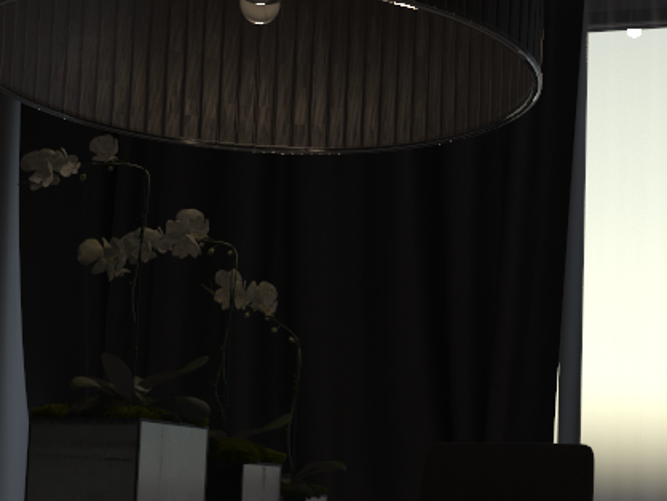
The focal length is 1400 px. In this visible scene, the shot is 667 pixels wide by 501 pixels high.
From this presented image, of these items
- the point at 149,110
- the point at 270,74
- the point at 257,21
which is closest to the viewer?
the point at 257,21

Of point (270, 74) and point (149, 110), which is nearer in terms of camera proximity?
point (270, 74)

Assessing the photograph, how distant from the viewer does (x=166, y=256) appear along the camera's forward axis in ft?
15.6

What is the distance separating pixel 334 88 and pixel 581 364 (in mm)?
2649

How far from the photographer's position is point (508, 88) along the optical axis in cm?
201

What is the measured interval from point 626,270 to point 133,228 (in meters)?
1.69

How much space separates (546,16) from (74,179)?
1780 mm

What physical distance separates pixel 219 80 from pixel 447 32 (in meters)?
0.40

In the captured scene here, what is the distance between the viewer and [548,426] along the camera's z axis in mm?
4340

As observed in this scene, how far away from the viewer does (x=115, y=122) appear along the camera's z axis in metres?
2.31

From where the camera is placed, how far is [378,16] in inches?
69.1

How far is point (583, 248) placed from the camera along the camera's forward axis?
458cm

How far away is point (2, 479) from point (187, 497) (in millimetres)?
3480

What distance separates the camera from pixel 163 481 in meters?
1.61

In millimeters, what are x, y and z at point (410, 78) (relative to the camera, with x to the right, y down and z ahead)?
(111, -241, 1997)

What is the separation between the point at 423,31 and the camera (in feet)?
5.90

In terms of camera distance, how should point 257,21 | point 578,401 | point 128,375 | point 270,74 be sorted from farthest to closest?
1. point 578,401
2. point 270,74
3. point 257,21
4. point 128,375

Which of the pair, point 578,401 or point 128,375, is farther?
point 578,401

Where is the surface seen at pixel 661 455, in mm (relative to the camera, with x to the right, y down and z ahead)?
(1044, 651, 4377)

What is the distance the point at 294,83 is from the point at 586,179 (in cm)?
272

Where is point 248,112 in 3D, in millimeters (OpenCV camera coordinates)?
(-129, -212, 2209)

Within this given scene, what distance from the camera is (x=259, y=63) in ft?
6.44
